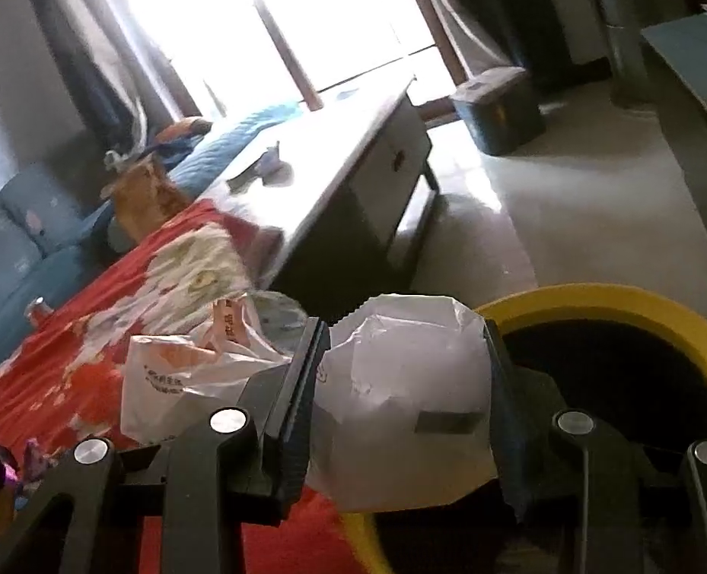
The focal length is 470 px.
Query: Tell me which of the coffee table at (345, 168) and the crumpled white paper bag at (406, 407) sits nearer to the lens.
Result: The crumpled white paper bag.
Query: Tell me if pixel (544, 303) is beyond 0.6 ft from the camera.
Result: Yes
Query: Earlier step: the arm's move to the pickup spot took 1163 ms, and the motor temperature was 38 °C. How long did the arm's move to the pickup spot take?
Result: The move to the pickup spot took 1163 ms.
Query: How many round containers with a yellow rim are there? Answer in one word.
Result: One
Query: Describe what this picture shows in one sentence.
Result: A black gripper holds a crumpled white item beside a dark round container with a yellow rim, in a room with a blue sofa, a red patterned cloth and a long white-topped table.
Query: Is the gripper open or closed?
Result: Closed around a white item
